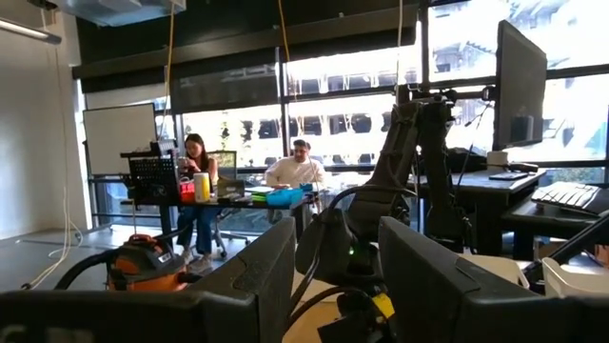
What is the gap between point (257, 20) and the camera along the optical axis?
3.326m

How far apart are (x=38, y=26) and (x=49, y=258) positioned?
8.834 ft

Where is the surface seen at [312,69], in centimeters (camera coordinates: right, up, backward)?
(5.8, 113.9, -332.2)

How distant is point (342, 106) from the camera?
3.296 metres

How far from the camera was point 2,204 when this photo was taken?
3494mm

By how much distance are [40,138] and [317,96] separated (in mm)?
3365

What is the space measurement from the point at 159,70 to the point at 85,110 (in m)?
1.011

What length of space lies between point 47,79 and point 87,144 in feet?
3.042

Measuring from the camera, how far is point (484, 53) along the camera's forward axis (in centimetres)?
292.5

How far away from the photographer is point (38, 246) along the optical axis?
3.530 m

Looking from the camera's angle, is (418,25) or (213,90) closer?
(418,25)

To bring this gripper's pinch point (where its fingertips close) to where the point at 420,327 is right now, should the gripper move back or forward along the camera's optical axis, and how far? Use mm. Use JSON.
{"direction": "back", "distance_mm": 35}

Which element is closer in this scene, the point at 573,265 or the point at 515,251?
the point at 573,265

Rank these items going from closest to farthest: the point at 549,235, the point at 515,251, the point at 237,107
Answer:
the point at 549,235 < the point at 515,251 < the point at 237,107

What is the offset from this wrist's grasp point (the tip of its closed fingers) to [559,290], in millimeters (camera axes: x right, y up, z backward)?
(409, -173, -398)

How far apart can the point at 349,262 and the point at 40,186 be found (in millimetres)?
4688

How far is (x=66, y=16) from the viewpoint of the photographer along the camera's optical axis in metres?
3.777

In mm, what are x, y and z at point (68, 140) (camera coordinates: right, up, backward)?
(-3007, 430, -3831)

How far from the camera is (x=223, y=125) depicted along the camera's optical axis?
11.817 ft

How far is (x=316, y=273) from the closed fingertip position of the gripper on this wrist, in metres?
0.235

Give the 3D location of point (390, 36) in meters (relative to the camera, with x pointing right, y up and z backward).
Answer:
(0.841, 1.392, -3.094)

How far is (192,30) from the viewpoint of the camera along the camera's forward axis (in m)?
3.495

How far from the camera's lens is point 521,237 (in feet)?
3.134

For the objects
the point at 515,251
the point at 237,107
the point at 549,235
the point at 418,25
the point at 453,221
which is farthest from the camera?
the point at 237,107

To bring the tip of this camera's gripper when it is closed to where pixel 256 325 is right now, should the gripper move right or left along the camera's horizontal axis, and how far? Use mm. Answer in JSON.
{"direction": "left", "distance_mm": 20}

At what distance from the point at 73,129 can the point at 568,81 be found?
17.966ft

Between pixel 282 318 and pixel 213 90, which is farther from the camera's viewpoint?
pixel 213 90
